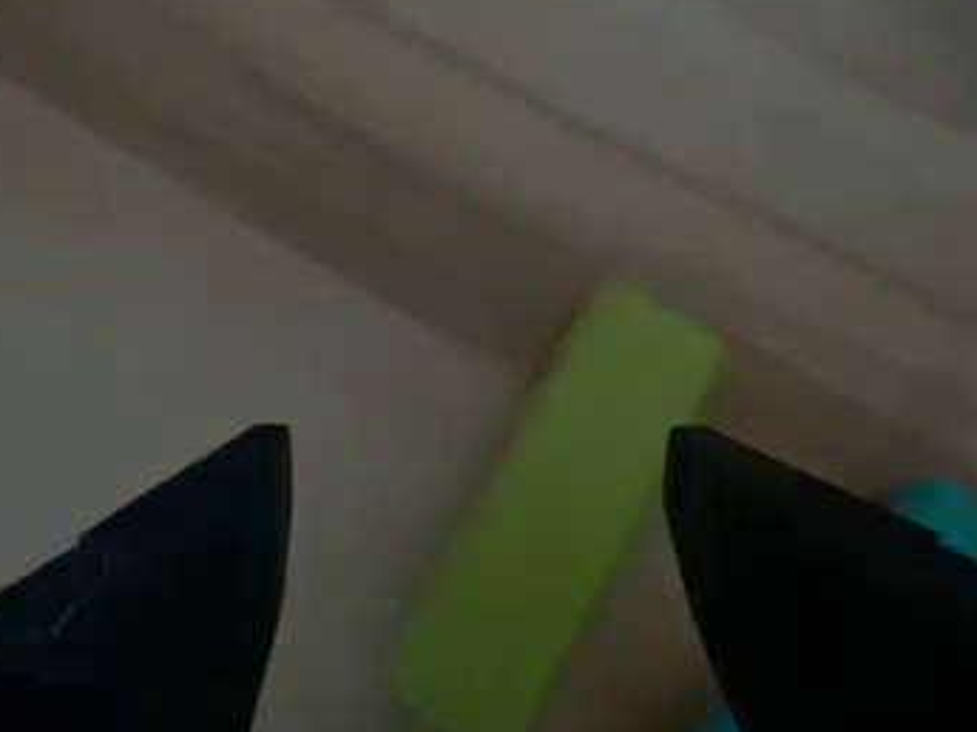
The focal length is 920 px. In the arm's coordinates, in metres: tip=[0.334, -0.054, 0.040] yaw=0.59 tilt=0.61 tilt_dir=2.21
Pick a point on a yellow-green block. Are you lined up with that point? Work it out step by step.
Yellow-green block: at (543, 543)
Where the gripper would land if it went straight down: (470, 477)
Gap right in the picture: about 0.011 m
Gap up in the picture: about -0.011 m
Picture right, in the arm's axes = (cos(yaw), sin(yaw)) = (cos(0.59), sin(0.59)) = (0.831, 0.556)
Picture up, in the arm's axes = (-sin(yaw), cos(yaw)) = (-0.556, 0.831)
Move = gap right * picture right + gap up * picture up = 0.011 * (0.831, 0.556) + (-0.011) * (-0.556, 0.831) = (0.015, -0.003) m
Target = tip + move = (0.334, -0.054) + (0.015, -0.003) = (0.349, -0.057) m
Distance to move = sqrt(0.015^2 + (-0.003)^2) = 0.015 m
Lined up (within 0.02 m)? 0.015 < 0.02, so yes
